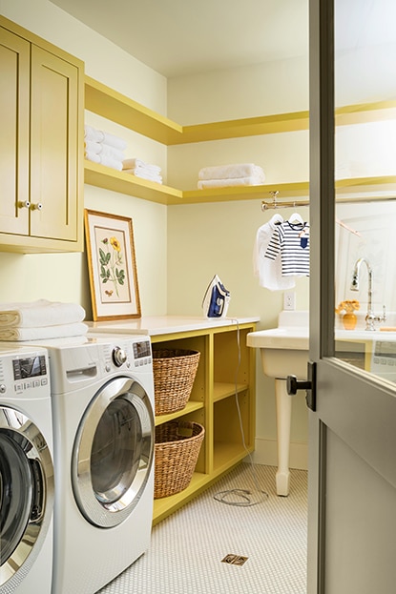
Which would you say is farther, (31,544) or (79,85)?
(79,85)

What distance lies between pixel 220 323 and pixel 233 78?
5.61 ft

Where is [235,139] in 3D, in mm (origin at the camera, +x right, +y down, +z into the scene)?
(245, -1037, 3930)

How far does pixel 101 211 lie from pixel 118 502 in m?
1.72

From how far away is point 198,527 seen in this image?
2754 millimetres

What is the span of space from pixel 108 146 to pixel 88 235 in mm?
488

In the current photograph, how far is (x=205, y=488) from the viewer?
3168 mm

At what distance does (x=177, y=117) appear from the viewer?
4070 mm

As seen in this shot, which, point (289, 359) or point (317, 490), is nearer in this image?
point (317, 490)

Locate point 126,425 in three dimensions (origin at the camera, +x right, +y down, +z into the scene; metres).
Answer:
(-0.28, 0.50, 2.31)

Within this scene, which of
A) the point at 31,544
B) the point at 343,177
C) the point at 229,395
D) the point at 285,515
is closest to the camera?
the point at 343,177

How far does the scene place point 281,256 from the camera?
351 cm

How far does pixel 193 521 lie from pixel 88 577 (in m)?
0.87

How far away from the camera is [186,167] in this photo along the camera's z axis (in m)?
4.07

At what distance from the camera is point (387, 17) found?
2.57ft

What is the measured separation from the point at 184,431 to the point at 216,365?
737 millimetres

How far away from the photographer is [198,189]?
380 cm

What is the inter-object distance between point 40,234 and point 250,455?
7.03ft

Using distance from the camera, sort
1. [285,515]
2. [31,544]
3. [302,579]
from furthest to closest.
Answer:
[285,515]
[302,579]
[31,544]

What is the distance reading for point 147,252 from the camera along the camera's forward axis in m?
3.88

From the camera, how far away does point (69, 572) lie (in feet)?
6.36

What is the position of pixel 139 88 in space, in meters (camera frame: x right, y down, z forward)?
(-0.37, -1.32, 3.77)
